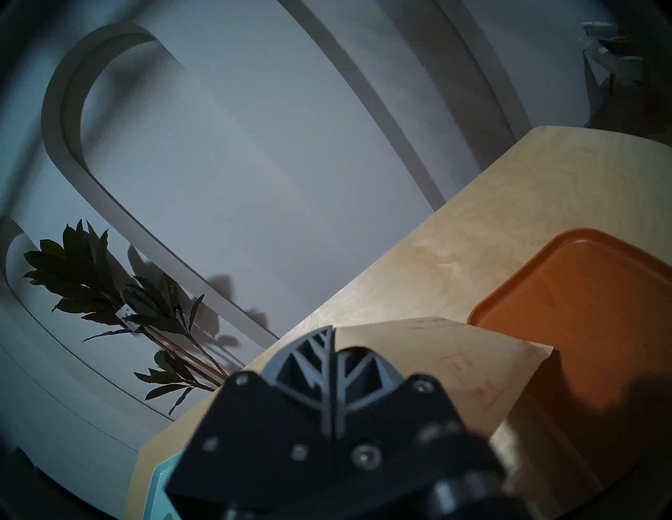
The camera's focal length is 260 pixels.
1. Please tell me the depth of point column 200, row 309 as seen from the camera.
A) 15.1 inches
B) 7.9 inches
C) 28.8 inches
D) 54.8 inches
D)
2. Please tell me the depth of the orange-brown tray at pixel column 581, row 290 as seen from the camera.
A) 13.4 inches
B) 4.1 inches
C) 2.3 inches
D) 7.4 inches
D)
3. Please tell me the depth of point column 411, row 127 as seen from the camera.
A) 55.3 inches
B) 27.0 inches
A)
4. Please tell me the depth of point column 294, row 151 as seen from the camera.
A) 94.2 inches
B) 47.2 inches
B)
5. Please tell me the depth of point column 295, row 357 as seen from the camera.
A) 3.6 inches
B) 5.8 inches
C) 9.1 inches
A)
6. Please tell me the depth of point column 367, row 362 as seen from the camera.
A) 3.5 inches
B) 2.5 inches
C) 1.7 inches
A)
